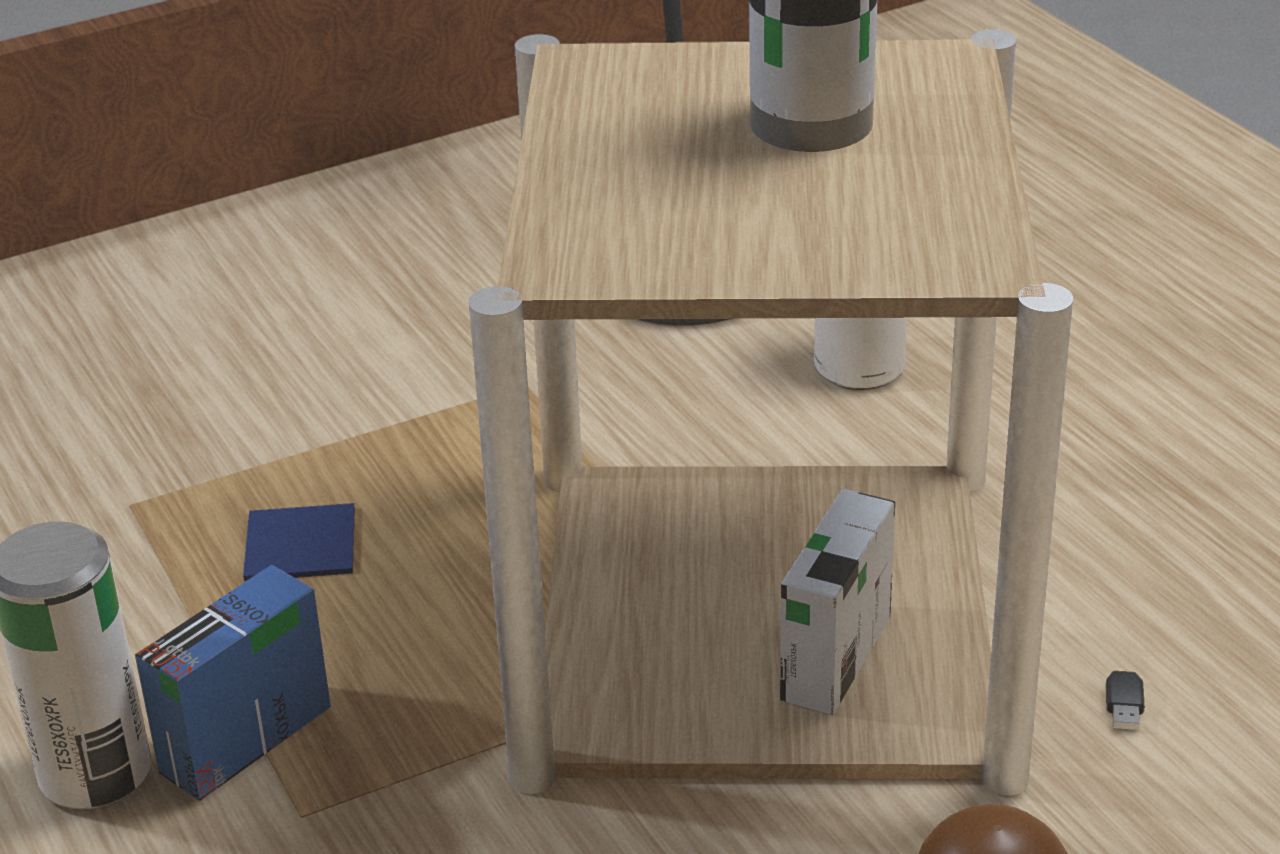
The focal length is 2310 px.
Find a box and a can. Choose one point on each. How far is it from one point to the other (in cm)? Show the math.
Box: pixel (836, 601), depth: about 105.4 cm
Can: pixel (71, 665), depth: about 101.9 cm
Gap across the image: about 34.1 cm
Depth gap = 105.4 - 101.9 = 3.5 cm
Distance = sqrt(gap across the image^2 + depth gap^2) = sqrt(34.1^2 + 3.5^2) = 34.3 cm
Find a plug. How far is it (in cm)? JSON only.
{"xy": [1125, 699], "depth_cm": 110.2}
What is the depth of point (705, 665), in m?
1.127
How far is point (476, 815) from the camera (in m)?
1.062
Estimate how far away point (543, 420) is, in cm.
123.9
